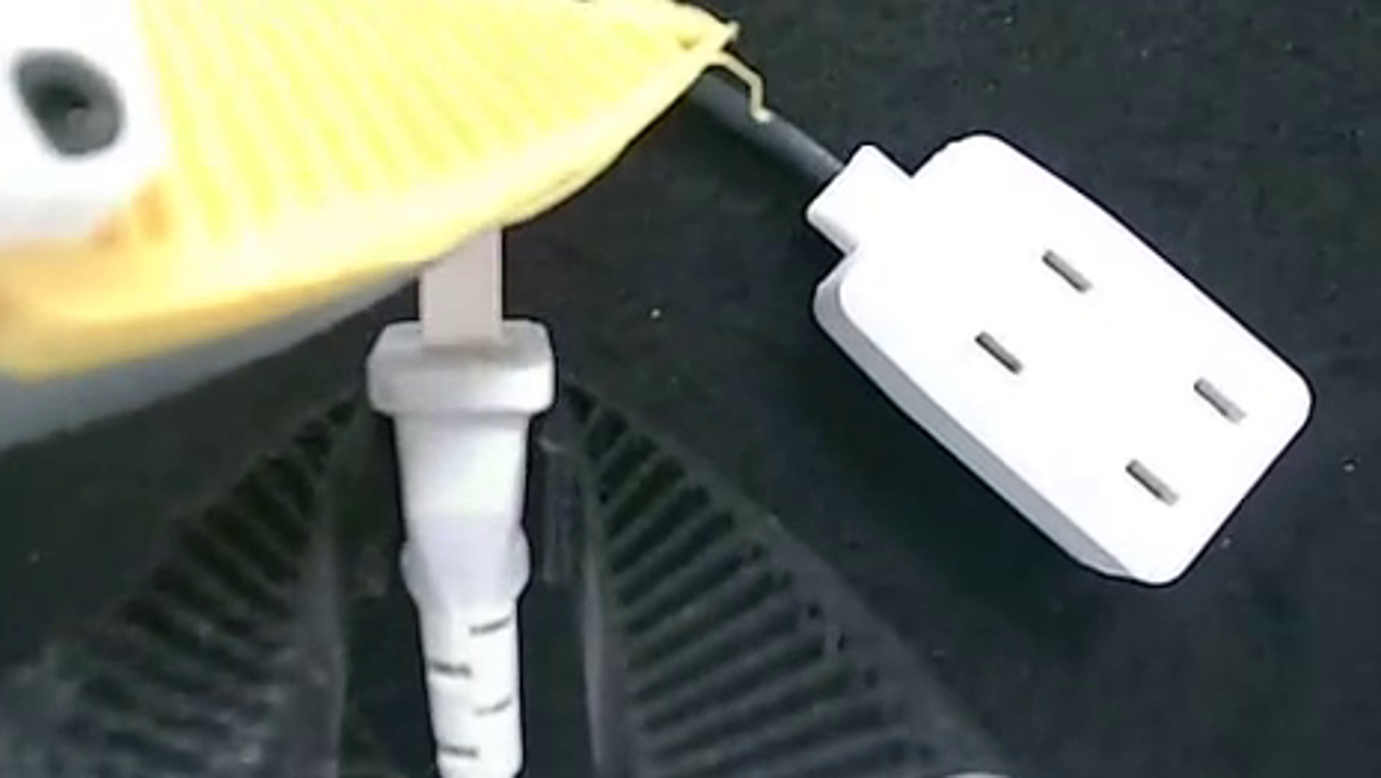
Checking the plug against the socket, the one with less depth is the plug.
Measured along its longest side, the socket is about 5.7 cm.
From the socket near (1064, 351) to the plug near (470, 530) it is 7.4 cm.
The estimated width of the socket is 3.2 cm.
